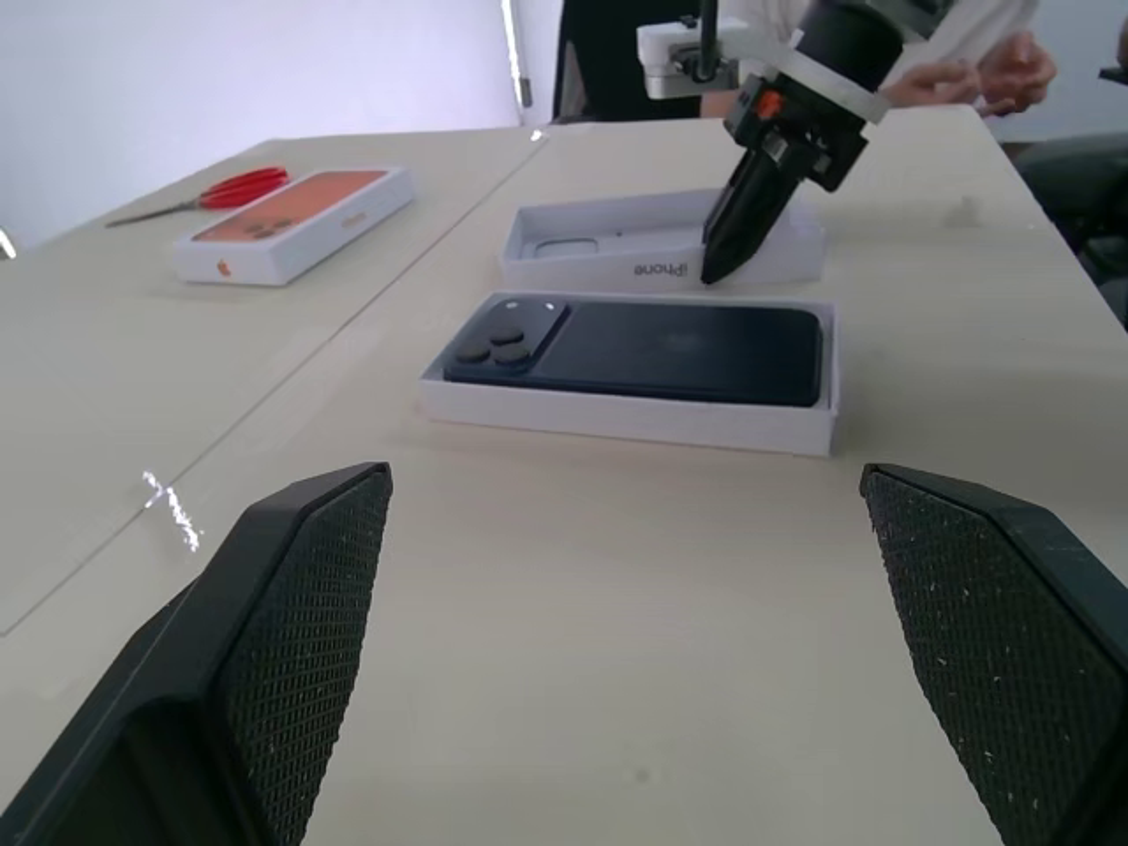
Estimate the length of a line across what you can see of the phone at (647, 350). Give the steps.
Actual size ≈ 15.8 cm
Edges: (458, 342), (822, 358)
Apparent size = √((822 - 458)² + (358 - 342)²) = 364 px
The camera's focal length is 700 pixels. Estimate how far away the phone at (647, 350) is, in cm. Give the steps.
Distance = focal length · actual size / apparent size = 700 · 15.8 / 364 = 30.4 cm
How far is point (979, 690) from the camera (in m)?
0.07
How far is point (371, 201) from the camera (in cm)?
53.7
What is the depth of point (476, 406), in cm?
29.9
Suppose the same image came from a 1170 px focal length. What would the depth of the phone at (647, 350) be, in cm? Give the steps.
Distance = focal length · actual size / apparent size = 1170 · 15.8 / 364 = 50.8 cm
